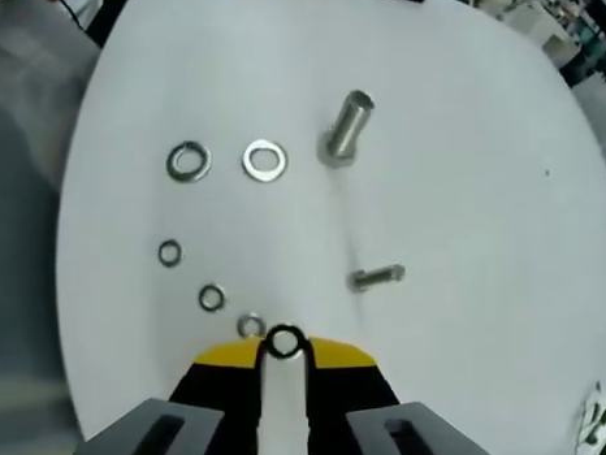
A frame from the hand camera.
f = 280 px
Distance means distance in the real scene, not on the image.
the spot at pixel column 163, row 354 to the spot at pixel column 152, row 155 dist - 15.5 cm
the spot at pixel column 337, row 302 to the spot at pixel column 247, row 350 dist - 10.2 cm
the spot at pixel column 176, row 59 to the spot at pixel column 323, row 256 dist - 24.6 cm
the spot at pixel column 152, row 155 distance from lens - 19.5 cm
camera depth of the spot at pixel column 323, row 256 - 19.6 cm
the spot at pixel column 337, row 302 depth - 18.9 cm
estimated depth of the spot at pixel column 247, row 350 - 9.8 cm
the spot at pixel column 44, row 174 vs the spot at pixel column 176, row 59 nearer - the spot at pixel column 44, row 174
